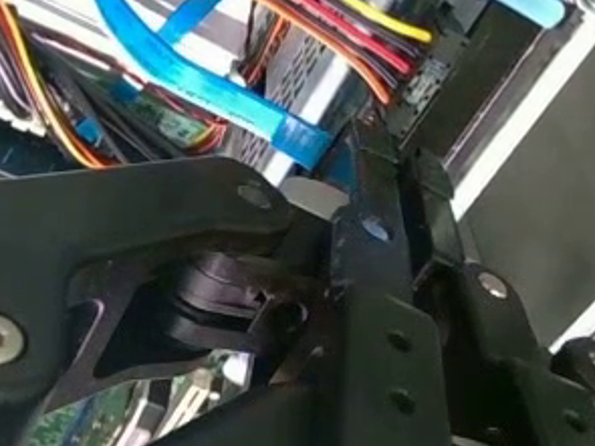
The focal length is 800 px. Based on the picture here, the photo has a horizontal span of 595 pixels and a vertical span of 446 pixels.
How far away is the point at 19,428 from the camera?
7.4 centimetres

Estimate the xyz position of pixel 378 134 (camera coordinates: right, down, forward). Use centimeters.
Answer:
(1.6, -1.8, 15.8)

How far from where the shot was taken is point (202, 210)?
108mm

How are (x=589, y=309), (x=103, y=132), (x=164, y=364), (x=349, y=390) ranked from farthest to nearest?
(x=103, y=132) → (x=589, y=309) → (x=164, y=364) → (x=349, y=390)

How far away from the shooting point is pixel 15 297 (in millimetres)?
80

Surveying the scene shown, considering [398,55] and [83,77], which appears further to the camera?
[83,77]

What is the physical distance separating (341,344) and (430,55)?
0.263 ft

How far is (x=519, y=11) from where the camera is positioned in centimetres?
15.0

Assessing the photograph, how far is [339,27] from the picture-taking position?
0.16m

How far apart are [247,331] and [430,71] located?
67 millimetres

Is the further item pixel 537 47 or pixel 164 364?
pixel 537 47

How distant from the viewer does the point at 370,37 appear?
157 mm

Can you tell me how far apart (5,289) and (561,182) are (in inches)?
7.92

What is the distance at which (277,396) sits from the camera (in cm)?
8.8

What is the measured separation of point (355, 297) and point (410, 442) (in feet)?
0.08

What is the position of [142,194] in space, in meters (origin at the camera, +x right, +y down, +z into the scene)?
(-0.020, -0.004, 0.104)

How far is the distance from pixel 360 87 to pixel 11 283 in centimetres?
10.7

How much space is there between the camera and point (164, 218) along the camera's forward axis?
4.04 inches

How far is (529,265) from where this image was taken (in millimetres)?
243

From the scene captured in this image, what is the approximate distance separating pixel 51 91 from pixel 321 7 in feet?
0.44

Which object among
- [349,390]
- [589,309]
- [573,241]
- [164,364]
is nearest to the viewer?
[349,390]

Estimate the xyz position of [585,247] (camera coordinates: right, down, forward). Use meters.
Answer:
(0.078, 0.006, 0.212)

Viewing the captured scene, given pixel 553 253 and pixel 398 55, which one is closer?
pixel 398 55
